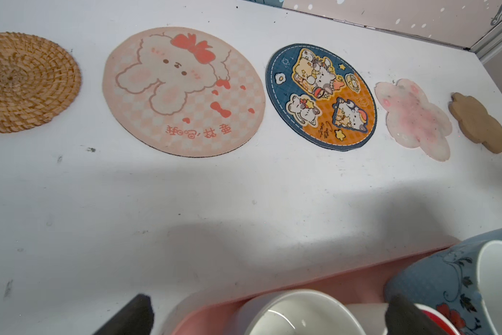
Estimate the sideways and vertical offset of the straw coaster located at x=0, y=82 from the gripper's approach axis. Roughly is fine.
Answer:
24 centimetres to the left, 5 centimetres up
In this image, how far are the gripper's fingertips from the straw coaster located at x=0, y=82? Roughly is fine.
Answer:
29 centimetres
